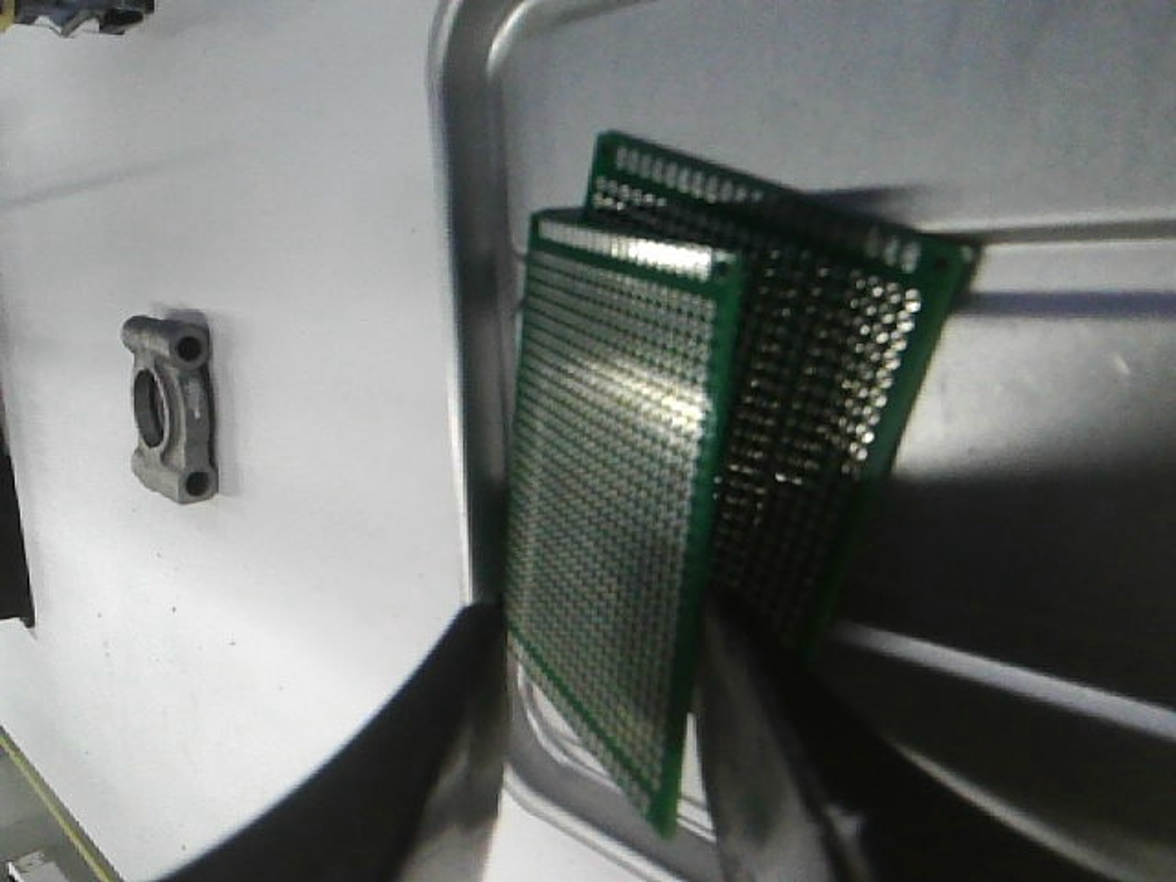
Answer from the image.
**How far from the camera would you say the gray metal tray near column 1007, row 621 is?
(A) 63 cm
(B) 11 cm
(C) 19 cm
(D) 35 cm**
(B)

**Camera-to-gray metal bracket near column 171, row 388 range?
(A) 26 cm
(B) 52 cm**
(A)

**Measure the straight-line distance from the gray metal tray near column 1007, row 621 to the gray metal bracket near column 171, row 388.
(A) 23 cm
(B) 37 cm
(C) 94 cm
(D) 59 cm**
(A)

